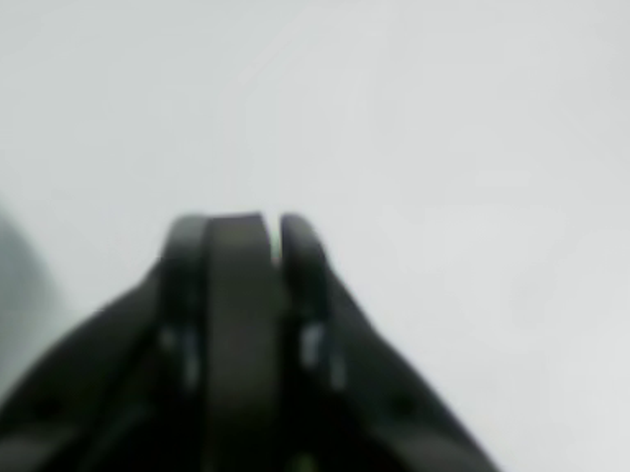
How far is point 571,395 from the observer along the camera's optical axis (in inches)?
6.35

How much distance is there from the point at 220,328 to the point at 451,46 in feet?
0.303

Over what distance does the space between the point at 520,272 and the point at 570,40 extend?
4.3 cm

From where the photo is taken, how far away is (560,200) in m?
0.166

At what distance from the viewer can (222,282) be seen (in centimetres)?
9.8

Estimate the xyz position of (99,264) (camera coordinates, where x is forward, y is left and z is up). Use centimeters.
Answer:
(15.8, 3.9, -0.5)

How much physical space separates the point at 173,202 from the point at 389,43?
4.9 centimetres

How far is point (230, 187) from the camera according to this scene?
0.528ft

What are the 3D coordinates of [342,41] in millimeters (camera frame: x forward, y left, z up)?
(165, -4, 35)

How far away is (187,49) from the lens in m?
0.163

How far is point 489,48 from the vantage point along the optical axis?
0.167m

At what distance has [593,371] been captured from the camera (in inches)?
6.39

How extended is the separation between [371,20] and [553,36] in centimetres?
3.3

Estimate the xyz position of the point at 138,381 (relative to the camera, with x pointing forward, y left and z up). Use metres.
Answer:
(0.085, 0.017, -0.014)

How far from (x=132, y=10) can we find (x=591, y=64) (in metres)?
0.084

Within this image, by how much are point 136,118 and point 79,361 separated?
0.083 m

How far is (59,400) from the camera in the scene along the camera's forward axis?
0.081 meters

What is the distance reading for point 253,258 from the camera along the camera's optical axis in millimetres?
102
